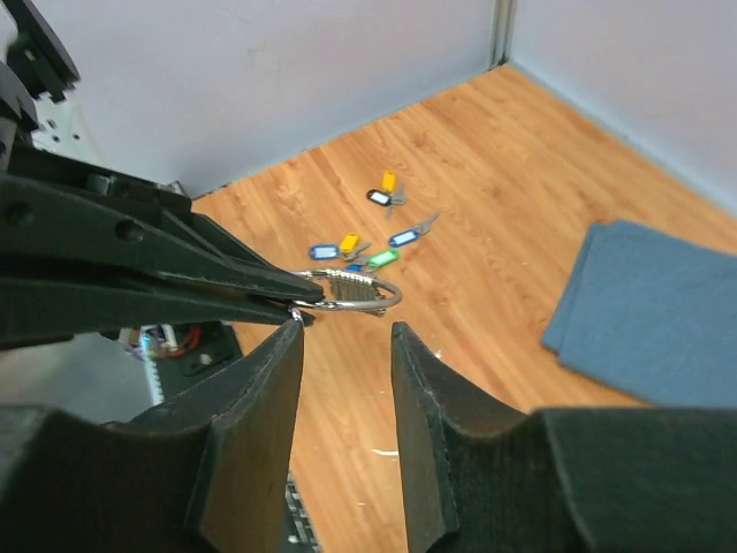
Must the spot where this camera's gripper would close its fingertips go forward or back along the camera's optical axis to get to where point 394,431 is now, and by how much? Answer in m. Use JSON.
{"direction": "forward", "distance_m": 0.385}

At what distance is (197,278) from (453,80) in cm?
94.7

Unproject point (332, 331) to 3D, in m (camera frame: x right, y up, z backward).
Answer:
(-0.045, -0.080, -0.623)

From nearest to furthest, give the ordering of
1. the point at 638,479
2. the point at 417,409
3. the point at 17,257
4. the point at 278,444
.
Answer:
the point at 638,479
the point at 417,409
the point at 278,444
the point at 17,257

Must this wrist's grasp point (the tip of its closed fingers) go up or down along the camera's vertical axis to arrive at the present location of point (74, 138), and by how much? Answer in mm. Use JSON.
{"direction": "up", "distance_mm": 160}

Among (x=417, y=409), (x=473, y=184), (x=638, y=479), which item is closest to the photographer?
(x=638, y=479)

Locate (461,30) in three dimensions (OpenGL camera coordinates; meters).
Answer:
(0.194, 0.490, -0.896)

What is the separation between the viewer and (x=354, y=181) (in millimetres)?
790

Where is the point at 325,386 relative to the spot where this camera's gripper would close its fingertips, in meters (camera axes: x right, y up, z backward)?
(-0.045, -0.126, -0.428)

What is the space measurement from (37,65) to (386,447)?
533 millimetres

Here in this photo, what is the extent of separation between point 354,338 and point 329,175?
0.33 m

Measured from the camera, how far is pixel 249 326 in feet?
2.12

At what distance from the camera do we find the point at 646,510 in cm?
2.9

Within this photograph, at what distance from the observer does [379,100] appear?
0.92 meters

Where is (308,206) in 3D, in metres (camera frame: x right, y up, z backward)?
(-0.097, 0.114, -0.768)

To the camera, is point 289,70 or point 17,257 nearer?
point 17,257

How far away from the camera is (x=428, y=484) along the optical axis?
0.07 meters

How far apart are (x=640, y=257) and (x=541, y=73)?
478mm

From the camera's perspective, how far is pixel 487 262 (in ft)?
2.15

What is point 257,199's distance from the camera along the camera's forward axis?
795mm

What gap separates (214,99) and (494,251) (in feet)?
1.75

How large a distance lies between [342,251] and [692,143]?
56.0 cm

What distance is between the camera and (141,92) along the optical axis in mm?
705

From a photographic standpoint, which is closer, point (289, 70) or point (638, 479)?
point (638, 479)

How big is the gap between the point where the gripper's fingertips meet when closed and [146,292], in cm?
7.7

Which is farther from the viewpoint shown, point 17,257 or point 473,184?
point 473,184

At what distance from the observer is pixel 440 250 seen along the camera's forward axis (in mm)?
679
